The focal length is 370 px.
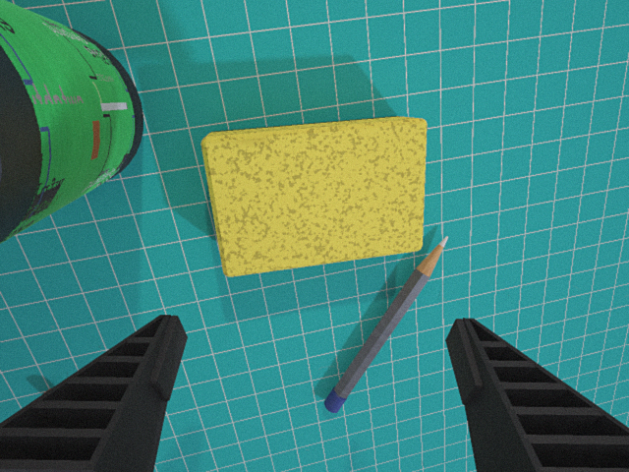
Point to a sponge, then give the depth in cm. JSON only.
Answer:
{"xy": [316, 192], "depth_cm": 15.8}

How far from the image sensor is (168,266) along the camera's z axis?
191 millimetres

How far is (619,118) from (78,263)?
0.298 m

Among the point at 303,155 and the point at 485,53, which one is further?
the point at 485,53

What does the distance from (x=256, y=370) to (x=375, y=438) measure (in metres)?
0.105

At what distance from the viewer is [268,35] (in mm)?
163

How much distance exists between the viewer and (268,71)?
16.8 centimetres

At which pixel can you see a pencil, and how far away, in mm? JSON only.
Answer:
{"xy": [383, 329], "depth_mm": 216}

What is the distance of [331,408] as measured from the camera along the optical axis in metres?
0.229

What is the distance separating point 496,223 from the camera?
21.6 centimetres

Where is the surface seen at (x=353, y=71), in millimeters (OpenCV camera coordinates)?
(18, -77, 174)

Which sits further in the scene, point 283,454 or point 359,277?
point 283,454

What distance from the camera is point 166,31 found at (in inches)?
6.14

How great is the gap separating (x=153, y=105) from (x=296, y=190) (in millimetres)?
75

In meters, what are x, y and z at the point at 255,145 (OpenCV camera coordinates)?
(-0.024, -0.036, 0.147)

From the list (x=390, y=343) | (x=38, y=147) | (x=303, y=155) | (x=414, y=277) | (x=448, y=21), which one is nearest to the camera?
(x=38, y=147)

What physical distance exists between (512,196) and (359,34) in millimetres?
123

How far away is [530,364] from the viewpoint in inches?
3.77

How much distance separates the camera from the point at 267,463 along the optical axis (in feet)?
0.816
